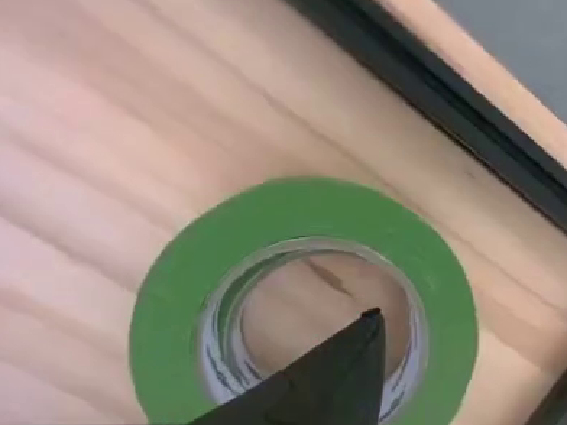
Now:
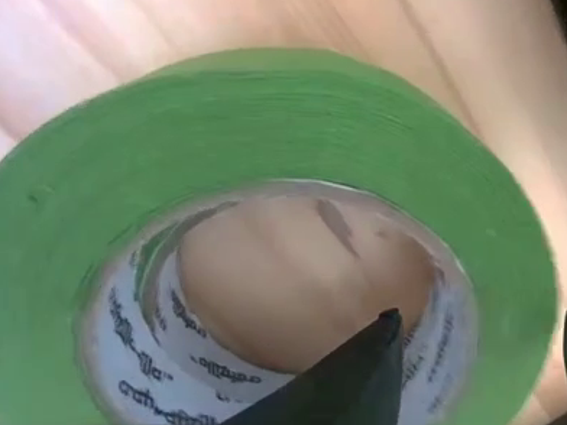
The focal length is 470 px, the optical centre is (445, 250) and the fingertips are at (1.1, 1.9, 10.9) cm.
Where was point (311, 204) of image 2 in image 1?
[310, 271]
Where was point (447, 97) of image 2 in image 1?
[371, 179]
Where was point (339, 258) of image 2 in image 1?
[342, 303]
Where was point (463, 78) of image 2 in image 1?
[376, 165]
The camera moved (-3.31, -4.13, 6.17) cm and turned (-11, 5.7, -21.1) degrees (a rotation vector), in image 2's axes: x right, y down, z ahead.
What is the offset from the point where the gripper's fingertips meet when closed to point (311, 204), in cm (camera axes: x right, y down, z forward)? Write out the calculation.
Match in image 1: (310, 271)
Lens distortion: small
With the camera's turn undone = (310, 271) rotated by (11, -5.7, 21.1) degrees = (274, 119)
Shift in y = 119 - 204 = -85 px
Pixels from centre = 119 - 250 = -131 px
Depth = (focal length * move down - pixels from centre * move ahead) / shift = (470 * (-4.13) - (-131) * 6.17) / (-85) = (-1941.1 - (-808.27)) / (-85) = -1132.83 / (-85) = 13.3 cm
Right of the camera = (x - centre x) * depth / focal length = (311 - 445) * 13.3 / 470 = -3.8 cm
Down from the camera = (y - centre y) * depth / focal length = (204 - 250) * 13.3 / 470 = -1.3 cm
Offset = (right, down, depth) - fingertips = (-3.8, -1.3, 13.3) - (1.1, 1.9, 10.9) = (-4.9, -3.2, 2.4) cm
Would closing now pinch that exact spot? no
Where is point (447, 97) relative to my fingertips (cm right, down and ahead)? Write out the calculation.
Match in image 1: (371, 179)
Lens distortion: small
With the camera's turn undone = (371, 179) rotated by (11, -5.7, 21.1) degrees = (368, 49)
Shift in x = 368 - 447 = -79 px
Pixels from centre = 368 - 445 = -77 px
Depth = (focal length * move right - pixels from centre * move ahead) / shift = (470 * (-3.31) - (-77) * 6.17) / (-79) = (-1555.7 - (-475.09)) / (-79) = -1080.61 / (-79) = 13.7 cm
Right of the camera = (x - centre x) * depth / focal length = (447 - 445) * 13.7 / 470 = 0.1 cm
Down from the camera = (y - centre y) * depth / focal length = (97 - 250) * 13.7 / 470 = -4.5 cm
Offset = (right, down, depth) - fingertips = (0.1, -4.5, 13.7) - (1.1, 1.9, 10.9) = (-1.0, -6.4, 2.8) cm
Would closing now pinch that exact spot? no
